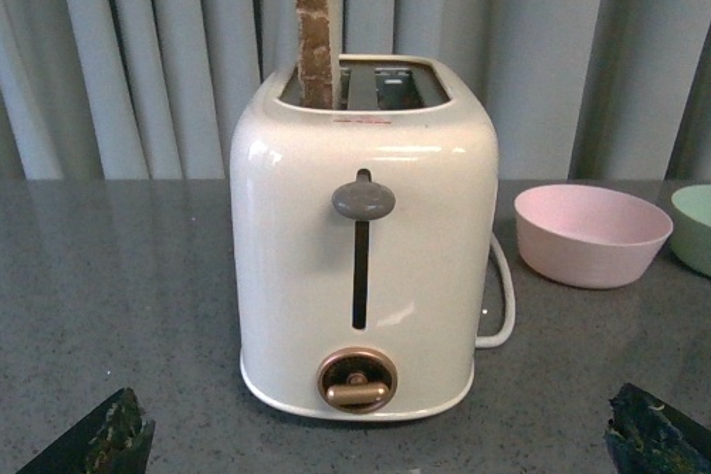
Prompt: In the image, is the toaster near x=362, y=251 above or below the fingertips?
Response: above

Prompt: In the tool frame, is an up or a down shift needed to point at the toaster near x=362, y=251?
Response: down

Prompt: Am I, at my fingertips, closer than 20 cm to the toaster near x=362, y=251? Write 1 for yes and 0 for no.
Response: 1

